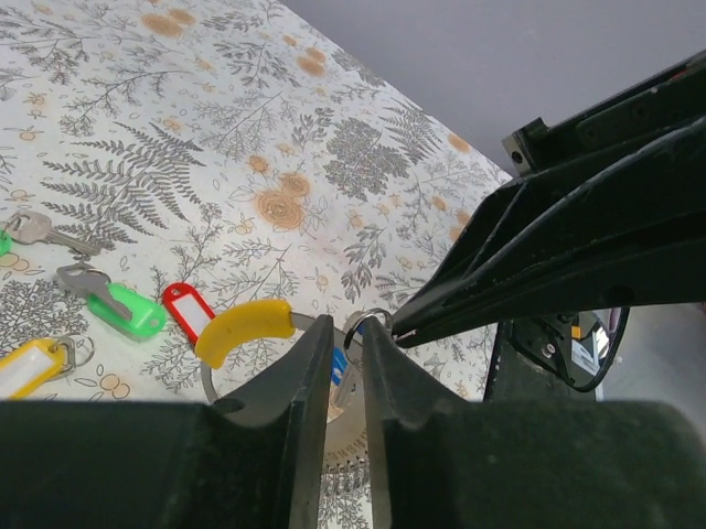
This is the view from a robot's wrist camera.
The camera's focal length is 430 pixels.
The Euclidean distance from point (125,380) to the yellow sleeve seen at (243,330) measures 10.9 cm.
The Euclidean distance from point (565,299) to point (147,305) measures 22.7 cm.
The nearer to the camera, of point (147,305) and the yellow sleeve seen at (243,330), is the yellow sleeve seen at (243,330).
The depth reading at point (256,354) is 28.5 cm.
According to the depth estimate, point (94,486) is 3.1 cm from the camera.
